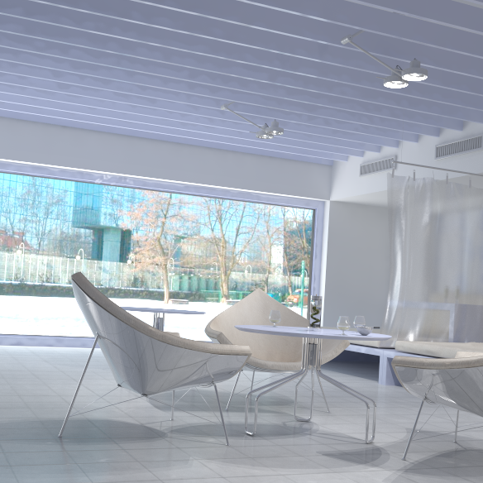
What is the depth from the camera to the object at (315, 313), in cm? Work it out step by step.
Opposite edges: (315, 295), (315, 328)
True span across the line of sight ≈ 17.6 cm
Apparent span = 328 − 295 = 33 px
Focal length ≈ 730 px
Depth = focal length × true span / apparent span = 730 × 17.6 / 33 = 389.3 cm
